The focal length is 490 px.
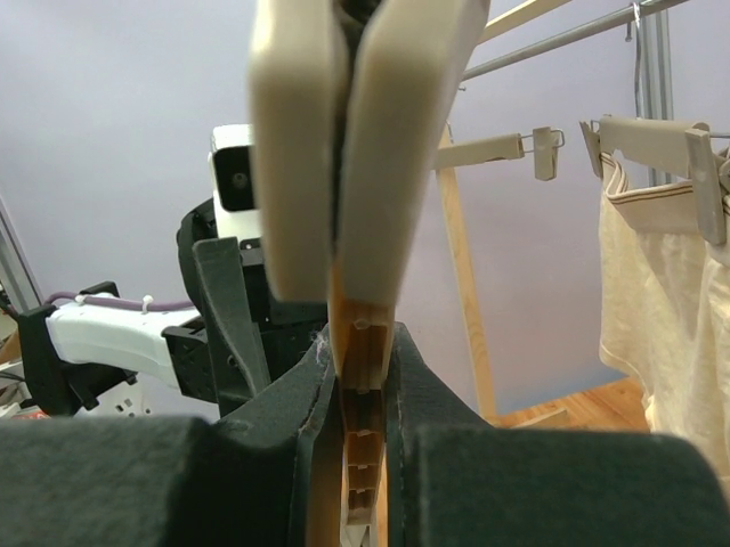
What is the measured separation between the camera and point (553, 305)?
2.788ft

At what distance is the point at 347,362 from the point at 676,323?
12.83 inches

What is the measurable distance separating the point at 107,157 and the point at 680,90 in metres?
0.867

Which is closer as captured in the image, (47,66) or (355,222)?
(355,222)

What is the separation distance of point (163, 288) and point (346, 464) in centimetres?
72.7

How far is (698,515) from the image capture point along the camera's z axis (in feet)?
0.094

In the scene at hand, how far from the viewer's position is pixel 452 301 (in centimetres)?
83.0

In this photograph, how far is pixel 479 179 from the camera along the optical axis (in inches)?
30.91

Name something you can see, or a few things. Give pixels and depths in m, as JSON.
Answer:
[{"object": "cream underwear", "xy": [674, 331], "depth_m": 0.340}]

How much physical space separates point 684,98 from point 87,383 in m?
0.890

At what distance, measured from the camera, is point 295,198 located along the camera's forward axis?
0.070 m

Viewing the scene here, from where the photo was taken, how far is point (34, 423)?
0.114 feet

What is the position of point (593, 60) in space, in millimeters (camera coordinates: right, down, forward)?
(365, -339, 756)

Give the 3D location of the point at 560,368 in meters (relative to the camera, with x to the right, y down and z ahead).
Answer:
(0.359, 0.174, 0.879)

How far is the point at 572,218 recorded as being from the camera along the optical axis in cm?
81.6

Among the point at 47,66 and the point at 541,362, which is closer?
the point at 47,66

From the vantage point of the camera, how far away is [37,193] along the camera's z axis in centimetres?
71.9
